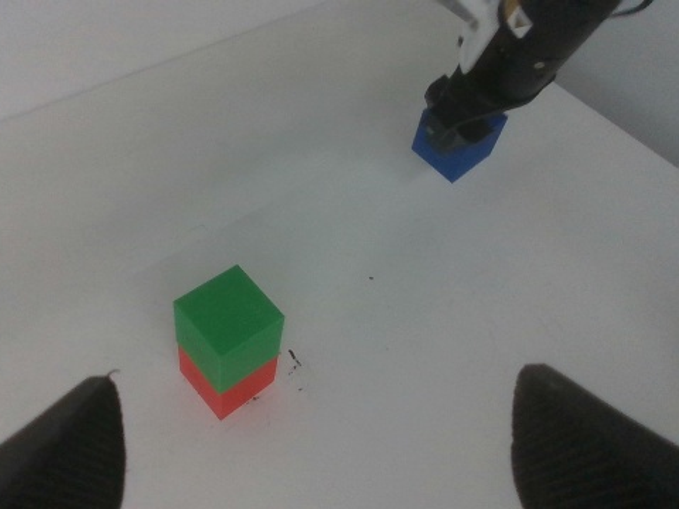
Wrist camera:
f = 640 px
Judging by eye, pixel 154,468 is 44 centimeters from the camera.
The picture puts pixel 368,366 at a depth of 51 centimeters.
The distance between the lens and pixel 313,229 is 59 centimeters.
